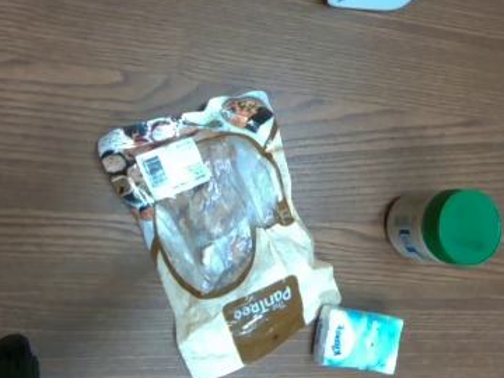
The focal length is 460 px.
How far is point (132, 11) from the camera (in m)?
0.39
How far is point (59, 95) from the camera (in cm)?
37.2
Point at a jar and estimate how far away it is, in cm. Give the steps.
Position in the image: (444, 224)
Edges: (387, 227), (500, 227)
Apparent size = 500 − 387 = 113 px
True size ≈ 9.9 cm
Distance = focal length × true size / apparent size = 460 × 9.9 / 113 = 40.3 cm
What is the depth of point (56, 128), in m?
0.37
